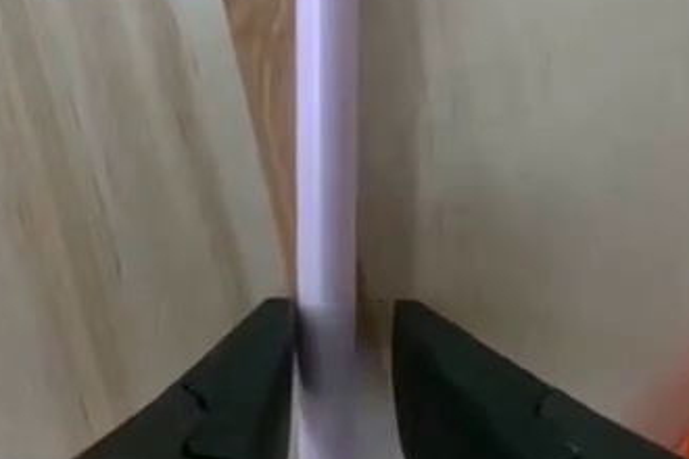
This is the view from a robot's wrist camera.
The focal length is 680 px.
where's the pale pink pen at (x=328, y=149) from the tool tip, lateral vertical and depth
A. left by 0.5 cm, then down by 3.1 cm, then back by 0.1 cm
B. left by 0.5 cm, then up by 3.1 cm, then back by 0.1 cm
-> B
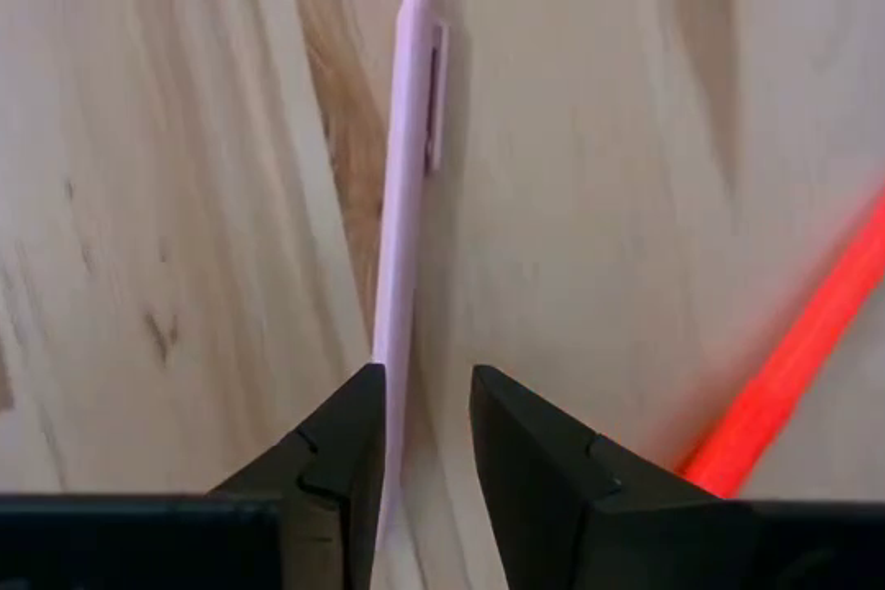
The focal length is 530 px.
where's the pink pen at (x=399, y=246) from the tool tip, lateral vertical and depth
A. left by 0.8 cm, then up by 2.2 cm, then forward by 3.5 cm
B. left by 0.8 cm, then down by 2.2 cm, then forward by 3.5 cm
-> A
